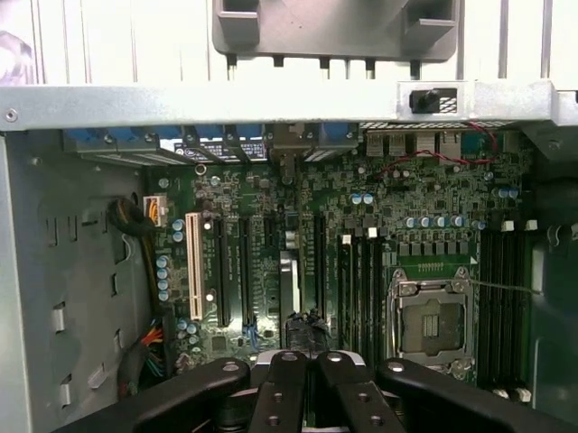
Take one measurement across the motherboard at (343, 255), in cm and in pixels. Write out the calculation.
Physical span ≈ 31.2 cm
Endpoints: (155, 252), (523, 259)
Apparent span = √((523 - 155)² + (259 - 252)²) = 368 px
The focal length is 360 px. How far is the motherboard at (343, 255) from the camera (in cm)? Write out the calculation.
Distance from the camera = focal length · physical span / apparent span = 360 · 31.2 / 368 = 30.5 cm
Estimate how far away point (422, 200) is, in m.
0.30
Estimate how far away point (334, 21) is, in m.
0.30
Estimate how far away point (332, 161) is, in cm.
29.3
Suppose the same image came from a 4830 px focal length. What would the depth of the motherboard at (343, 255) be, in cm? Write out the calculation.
Distance from the camera = focal length · physical span / apparent span = 4830 · 31.2 / 368 = 409.5 cm
